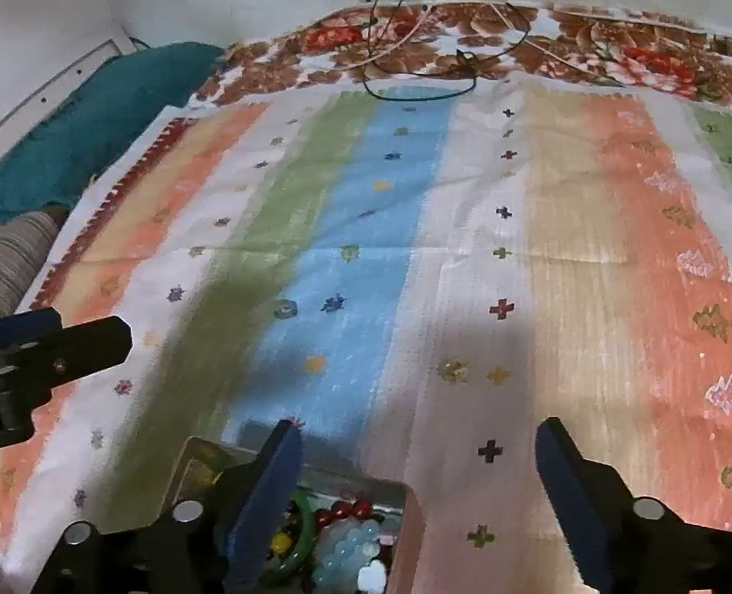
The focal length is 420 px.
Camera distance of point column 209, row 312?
15 inches

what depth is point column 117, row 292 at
18 inches

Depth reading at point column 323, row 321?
14 inches

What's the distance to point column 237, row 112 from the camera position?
28 inches

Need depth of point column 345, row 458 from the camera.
11 inches

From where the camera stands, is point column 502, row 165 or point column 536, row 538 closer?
point column 536, row 538

